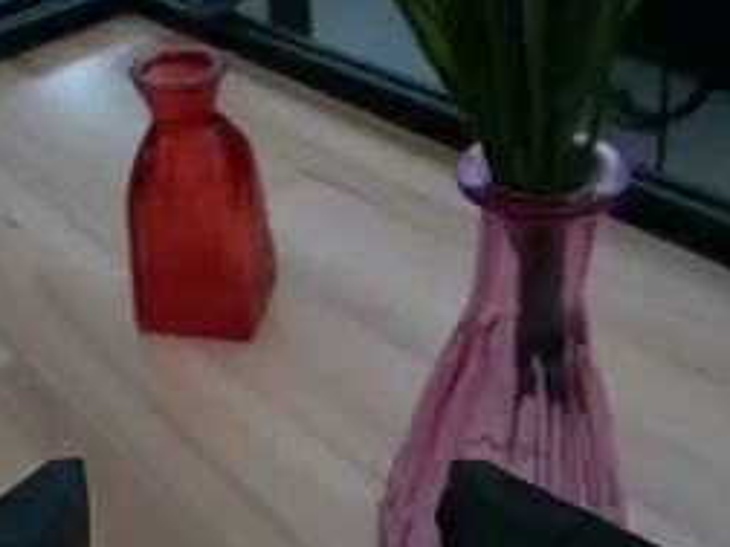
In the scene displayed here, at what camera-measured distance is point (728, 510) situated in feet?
1.030

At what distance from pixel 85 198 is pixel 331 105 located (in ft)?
0.508

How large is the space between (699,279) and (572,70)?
25.8cm

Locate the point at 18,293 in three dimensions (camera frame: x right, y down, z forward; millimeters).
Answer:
(-159, 9, 412)

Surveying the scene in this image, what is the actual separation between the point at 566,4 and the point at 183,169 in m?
0.212

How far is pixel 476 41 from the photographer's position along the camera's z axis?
0.180 metres

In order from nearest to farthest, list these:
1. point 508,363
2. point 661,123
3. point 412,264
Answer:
point 508,363 < point 412,264 < point 661,123

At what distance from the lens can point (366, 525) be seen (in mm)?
307

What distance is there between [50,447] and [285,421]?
88 millimetres

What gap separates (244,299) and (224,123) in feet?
0.231

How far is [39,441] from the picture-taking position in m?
0.336

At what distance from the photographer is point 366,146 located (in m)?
0.513

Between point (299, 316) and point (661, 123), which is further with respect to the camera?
point (661, 123)

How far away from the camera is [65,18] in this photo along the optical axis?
2.175 feet

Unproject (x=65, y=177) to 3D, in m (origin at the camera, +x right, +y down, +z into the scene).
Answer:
(-0.164, -0.053, 0.498)

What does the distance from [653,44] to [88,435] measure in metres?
2.234

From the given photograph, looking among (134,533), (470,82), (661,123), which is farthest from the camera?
(661,123)

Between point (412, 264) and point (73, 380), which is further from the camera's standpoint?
point (412, 264)

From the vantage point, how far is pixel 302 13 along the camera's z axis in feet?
2.230

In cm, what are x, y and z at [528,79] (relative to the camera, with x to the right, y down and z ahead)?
(2.8, -3.4, 17.9)

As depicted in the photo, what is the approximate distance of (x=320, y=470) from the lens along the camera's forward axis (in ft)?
1.069

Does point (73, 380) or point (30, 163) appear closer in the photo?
point (73, 380)

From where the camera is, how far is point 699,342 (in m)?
0.380
